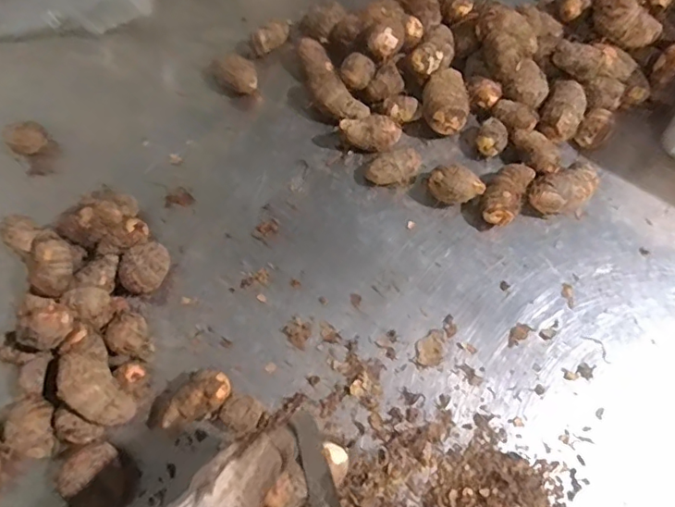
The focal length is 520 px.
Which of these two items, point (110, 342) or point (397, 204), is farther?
point (397, 204)

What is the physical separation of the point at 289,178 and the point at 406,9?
283 millimetres

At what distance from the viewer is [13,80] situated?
0.716m

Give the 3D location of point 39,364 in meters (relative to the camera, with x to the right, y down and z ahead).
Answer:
(-0.299, 0.111, 0.517)

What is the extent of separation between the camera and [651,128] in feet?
2.077

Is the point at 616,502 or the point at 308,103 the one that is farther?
the point at 308,103

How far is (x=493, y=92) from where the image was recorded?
0.621m

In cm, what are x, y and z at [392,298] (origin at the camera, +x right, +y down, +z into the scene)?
(6.0, 4.9, 56.5)

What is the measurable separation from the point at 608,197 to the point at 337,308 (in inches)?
13.57

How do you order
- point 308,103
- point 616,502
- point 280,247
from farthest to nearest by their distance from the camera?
point 308,103
point 280,247
point 616,502

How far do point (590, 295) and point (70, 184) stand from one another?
2.075 feet

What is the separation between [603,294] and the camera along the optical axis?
1.835ft

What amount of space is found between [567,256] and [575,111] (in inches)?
6.83

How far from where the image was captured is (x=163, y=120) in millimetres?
678

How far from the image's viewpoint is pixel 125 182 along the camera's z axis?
642 millimetres

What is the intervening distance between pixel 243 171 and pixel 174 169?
87 millimetres

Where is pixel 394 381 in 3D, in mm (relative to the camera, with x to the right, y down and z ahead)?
(59, 132, 533)

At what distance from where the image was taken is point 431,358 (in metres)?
0.538

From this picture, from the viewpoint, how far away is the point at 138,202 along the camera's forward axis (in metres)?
0.624

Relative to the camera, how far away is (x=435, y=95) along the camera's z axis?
23.79 inches

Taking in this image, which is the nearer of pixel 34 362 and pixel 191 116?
pixel 34 362

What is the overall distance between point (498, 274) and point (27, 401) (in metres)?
0.505

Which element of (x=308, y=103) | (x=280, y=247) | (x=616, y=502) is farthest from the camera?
(x=308, y=103)
